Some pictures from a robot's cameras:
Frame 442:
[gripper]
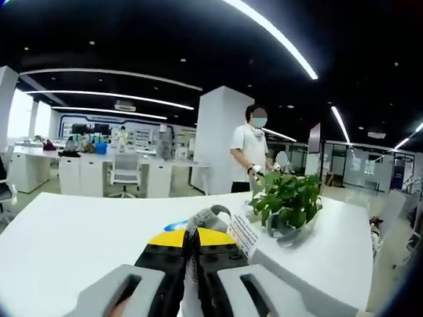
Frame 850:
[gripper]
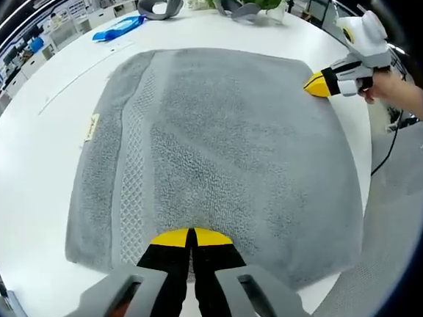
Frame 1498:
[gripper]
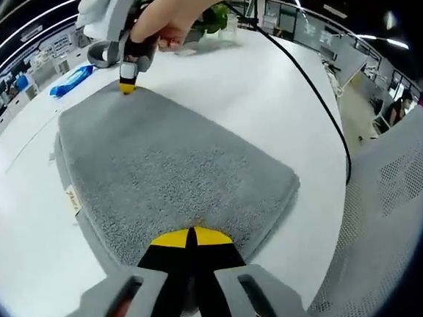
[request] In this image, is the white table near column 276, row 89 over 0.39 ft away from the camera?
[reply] yes
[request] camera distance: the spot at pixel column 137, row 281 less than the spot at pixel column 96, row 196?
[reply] yes
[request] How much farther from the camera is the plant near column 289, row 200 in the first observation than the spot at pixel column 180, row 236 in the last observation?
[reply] 1.7 ft
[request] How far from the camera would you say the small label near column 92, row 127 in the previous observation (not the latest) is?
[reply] 0.5 ft
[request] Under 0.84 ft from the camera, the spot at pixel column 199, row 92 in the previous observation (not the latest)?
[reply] yes
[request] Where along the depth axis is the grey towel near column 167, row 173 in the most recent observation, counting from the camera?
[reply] 0.4 ft
